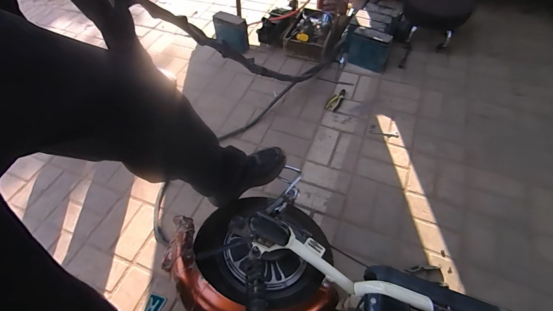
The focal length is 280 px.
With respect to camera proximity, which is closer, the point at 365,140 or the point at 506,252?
the point at 506,252

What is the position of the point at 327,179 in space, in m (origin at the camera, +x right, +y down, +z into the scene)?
(0.194, 0.092, 1.055)

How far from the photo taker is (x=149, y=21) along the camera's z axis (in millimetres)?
1654

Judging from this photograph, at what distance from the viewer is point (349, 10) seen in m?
1.67

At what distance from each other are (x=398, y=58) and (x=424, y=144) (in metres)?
0.59

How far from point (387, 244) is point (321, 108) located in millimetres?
623

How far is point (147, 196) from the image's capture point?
103.1cm

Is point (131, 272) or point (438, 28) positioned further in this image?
point (438, 28)

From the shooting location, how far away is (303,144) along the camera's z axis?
1154 mm

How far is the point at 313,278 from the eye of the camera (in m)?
0.67

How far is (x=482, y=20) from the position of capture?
141.9 cm

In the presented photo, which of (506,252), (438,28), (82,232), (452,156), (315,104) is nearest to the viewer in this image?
(506,252)

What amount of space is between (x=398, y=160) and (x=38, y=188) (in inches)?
55.56

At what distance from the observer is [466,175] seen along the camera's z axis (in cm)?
102.8

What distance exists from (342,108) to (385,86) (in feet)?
0.88

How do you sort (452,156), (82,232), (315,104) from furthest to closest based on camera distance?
(315,104), (452,156), (82,232)

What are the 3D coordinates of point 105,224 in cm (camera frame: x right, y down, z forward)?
(-60.8, 24.5, 98.3)

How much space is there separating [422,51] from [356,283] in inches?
50.90

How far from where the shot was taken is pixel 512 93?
49.27 inches

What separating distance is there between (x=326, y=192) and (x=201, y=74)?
3.140 feet

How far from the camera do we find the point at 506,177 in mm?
1001

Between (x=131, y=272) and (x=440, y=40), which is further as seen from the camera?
(x=440, y=40)

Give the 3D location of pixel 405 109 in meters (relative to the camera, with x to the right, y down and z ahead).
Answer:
(0.579, -0.204, 1.239)
